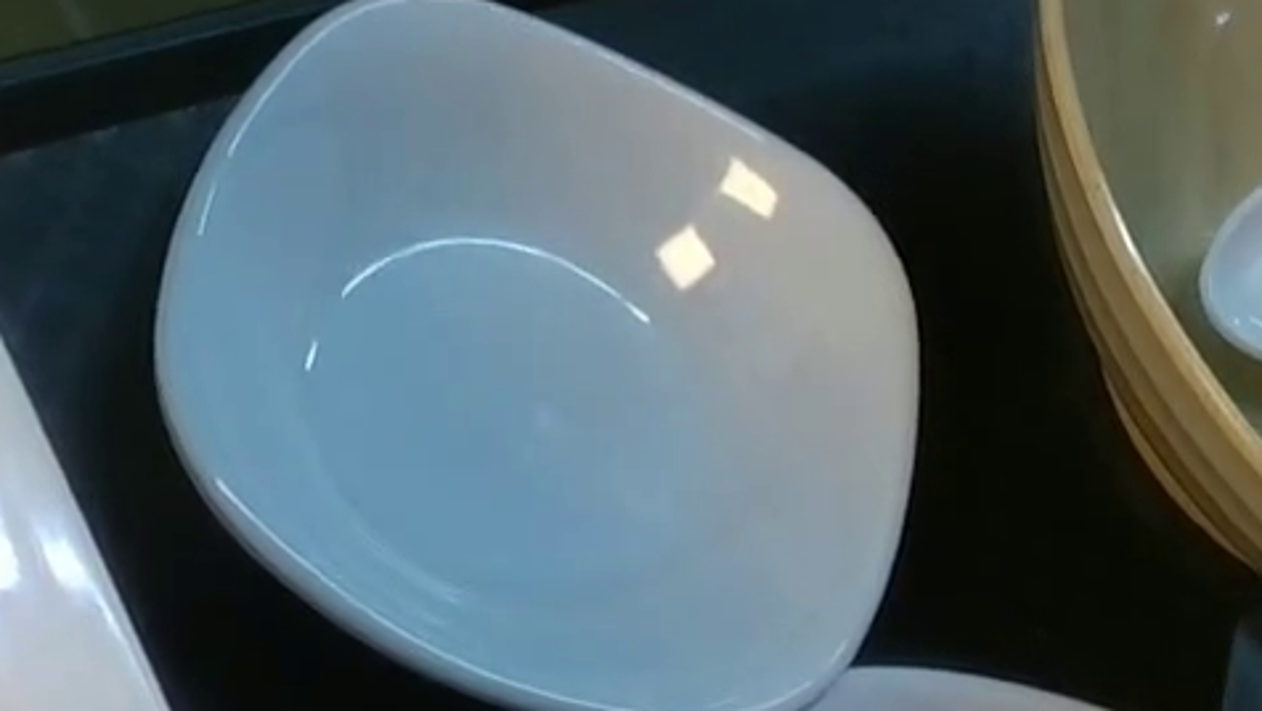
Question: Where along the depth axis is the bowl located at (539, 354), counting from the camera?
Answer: I'd estimate 42.2 centimeters.

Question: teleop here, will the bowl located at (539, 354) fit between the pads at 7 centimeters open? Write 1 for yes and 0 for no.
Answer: 0

